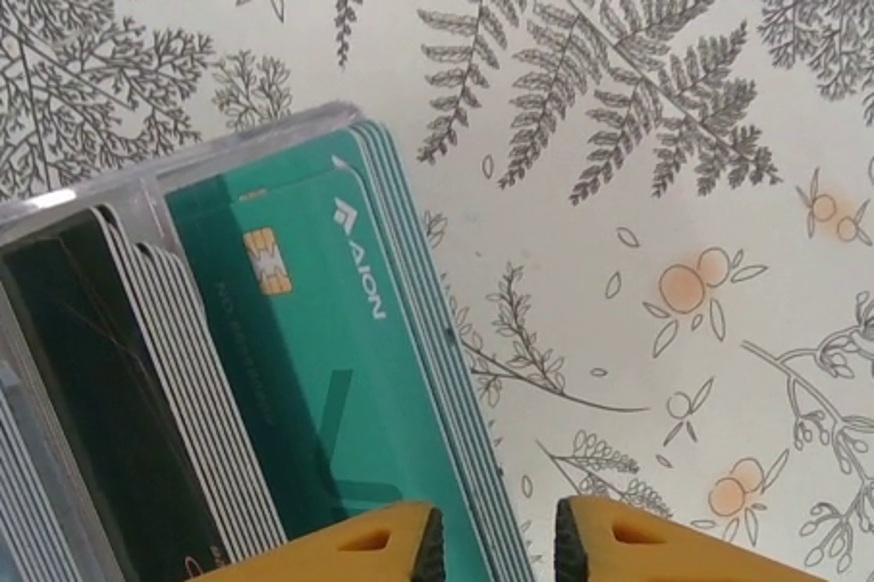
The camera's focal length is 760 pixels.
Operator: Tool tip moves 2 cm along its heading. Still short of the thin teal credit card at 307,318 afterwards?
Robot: Yes.
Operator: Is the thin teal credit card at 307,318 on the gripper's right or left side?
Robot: left
